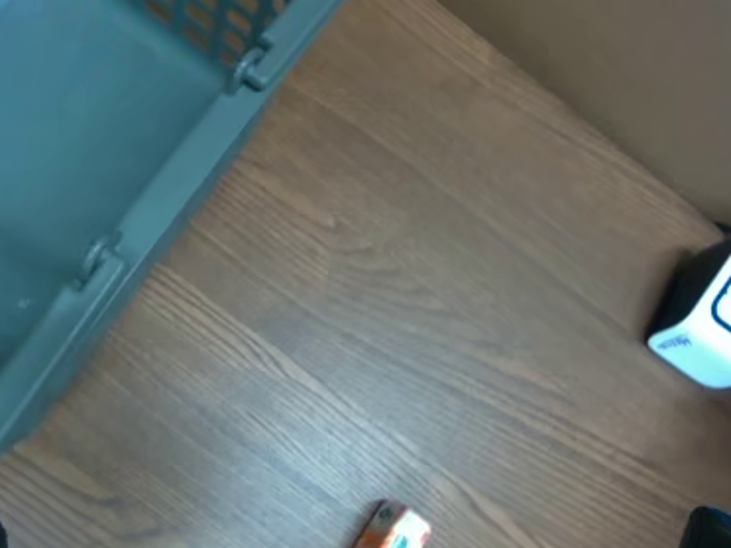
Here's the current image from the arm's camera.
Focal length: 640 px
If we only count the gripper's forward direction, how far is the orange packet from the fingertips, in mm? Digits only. 282
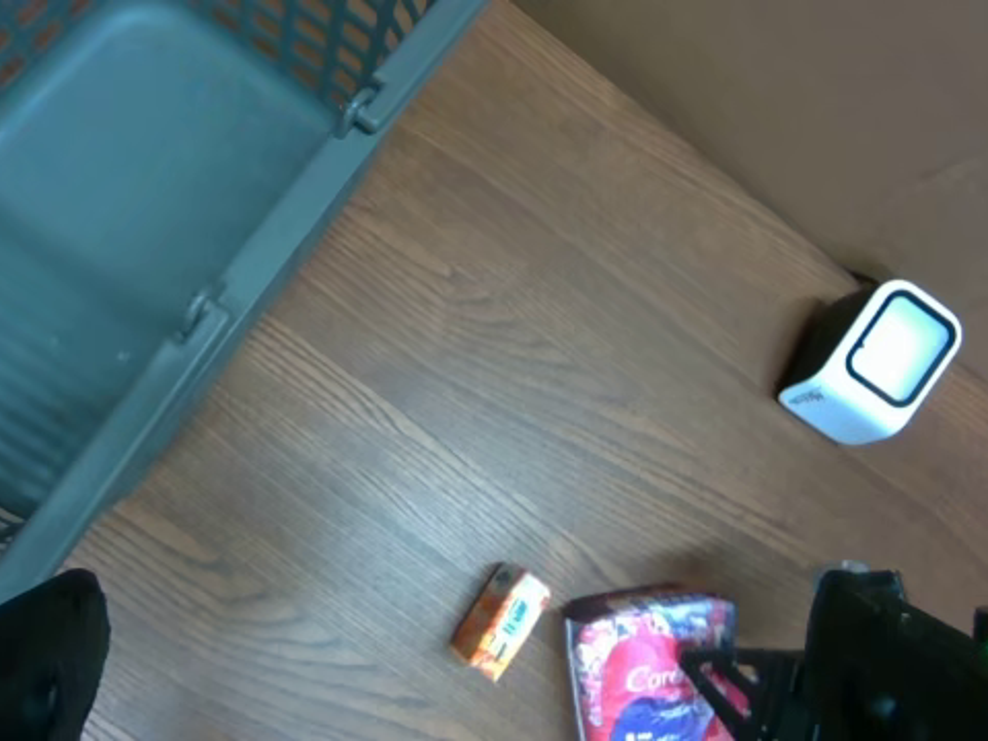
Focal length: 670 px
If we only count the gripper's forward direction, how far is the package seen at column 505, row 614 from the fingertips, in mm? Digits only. 273
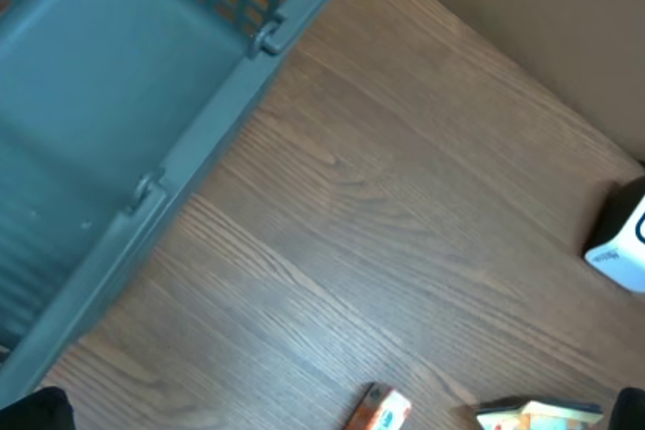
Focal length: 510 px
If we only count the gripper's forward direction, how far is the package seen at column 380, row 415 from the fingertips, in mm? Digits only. 286
